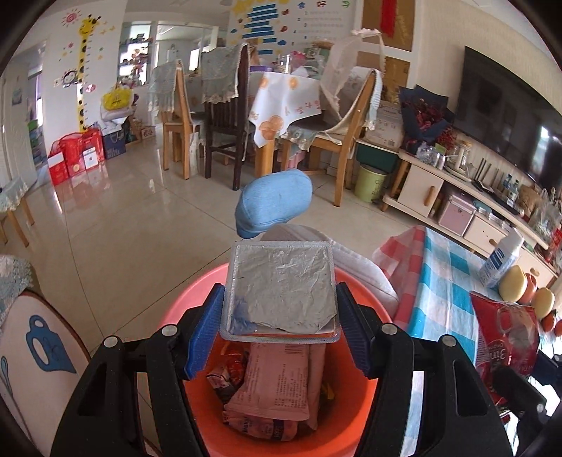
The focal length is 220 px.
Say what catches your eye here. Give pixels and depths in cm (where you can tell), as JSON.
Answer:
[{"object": "blue cushion", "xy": [273, 202], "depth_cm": 48.0}, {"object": "square foil-lidded tray", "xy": [281, 289], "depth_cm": 11.5}, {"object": "pink bucket", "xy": [183, 309]}]

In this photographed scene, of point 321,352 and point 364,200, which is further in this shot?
point 364,200

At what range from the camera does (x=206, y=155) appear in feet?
4.759

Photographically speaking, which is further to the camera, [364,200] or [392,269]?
[364,200]

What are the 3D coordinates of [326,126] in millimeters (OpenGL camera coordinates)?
(276, 661, -1219)

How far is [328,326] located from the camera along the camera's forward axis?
4.08 inches

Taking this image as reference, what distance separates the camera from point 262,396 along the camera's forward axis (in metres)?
0.204

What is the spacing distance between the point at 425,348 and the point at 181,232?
113.2cm

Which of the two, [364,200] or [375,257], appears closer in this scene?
[375,257]

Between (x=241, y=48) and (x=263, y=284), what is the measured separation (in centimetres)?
118.5

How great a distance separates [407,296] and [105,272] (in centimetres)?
111.2

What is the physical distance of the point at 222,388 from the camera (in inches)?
8.96

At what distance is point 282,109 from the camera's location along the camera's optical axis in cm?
103.0

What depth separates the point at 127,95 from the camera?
1752 millimetres

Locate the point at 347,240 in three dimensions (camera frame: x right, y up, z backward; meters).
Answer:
(0.350, -0.044, -1.126)

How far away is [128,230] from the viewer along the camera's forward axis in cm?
98.8

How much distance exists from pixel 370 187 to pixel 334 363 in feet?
4.581

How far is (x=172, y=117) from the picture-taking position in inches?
53.99
